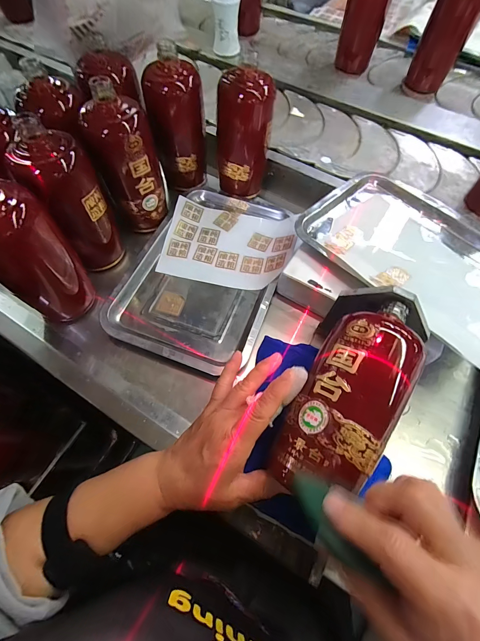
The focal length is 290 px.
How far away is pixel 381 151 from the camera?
21.20 inches

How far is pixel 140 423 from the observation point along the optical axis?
328 millimetres

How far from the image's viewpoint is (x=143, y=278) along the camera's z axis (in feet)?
1.396

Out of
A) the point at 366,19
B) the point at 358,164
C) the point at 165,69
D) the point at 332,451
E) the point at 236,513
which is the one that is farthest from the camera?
the point at 366,19

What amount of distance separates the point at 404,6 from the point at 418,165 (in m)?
0.714

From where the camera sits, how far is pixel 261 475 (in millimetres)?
249

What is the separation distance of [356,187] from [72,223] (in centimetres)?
41.2

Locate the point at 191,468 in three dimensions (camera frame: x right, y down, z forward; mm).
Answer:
(-42, 127, 248)

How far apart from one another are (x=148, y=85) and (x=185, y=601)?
56.4cm

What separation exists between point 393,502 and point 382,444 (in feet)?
0.238

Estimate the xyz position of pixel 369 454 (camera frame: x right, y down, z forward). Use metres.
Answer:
(0.099, 0.102, 0.222)

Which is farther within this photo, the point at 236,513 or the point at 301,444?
the point at 236,513

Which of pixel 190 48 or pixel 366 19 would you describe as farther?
pixel 190 48

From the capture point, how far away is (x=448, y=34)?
552mm

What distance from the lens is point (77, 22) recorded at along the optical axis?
0.370 m

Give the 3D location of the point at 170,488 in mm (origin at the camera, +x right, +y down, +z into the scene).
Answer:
(-60, 144, 248)

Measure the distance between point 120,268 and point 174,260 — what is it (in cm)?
8.6

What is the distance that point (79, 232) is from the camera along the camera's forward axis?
1.238 ft

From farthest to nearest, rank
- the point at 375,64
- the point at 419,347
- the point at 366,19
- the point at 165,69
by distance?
1. the point at 375,64
2. the point at 366,19
3. the point at 165,69
4. the point at 419,347

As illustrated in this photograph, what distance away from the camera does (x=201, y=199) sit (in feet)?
1.626

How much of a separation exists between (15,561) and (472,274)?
22.53 inches

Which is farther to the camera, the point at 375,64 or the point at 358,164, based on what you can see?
the point at 375,64

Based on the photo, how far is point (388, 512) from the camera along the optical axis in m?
0.169
